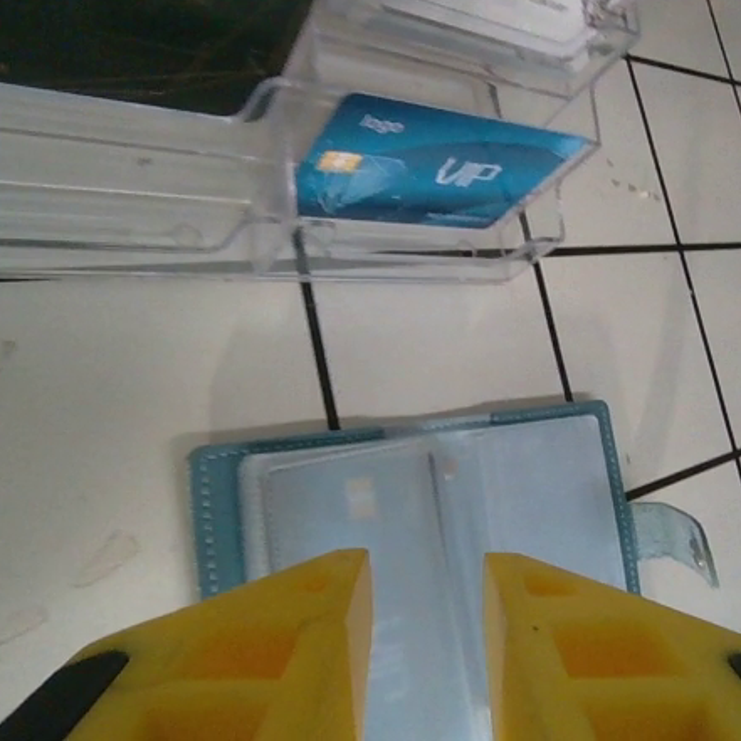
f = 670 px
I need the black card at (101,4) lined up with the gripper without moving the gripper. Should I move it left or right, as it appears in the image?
right
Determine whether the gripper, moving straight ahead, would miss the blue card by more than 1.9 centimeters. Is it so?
Yes.
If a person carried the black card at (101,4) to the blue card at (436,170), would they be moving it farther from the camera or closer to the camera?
farther
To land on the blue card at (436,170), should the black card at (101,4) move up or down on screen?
down
